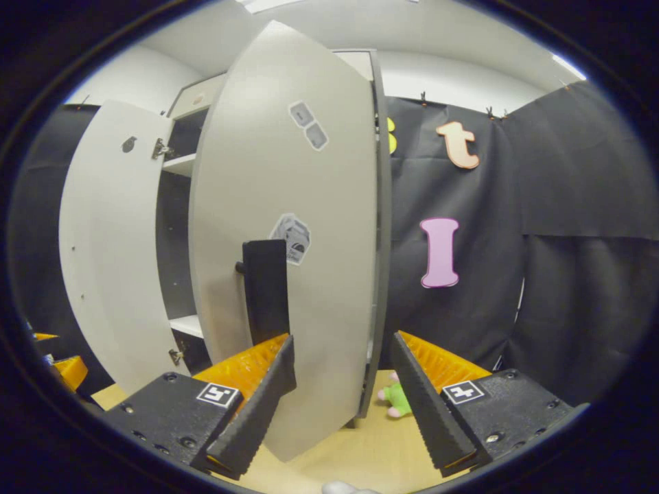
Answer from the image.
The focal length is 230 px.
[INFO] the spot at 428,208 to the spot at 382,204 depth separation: 51.4 centimeters
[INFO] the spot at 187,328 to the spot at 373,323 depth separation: 8.2 centimeters
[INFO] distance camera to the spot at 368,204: 30.4 centimeters
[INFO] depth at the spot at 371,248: 31.6 centimeters
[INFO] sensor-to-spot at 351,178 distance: 27.8 centimeters
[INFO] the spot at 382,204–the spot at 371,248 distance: 7.6 centimeters
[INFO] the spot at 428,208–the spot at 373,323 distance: 67.4 centimeters
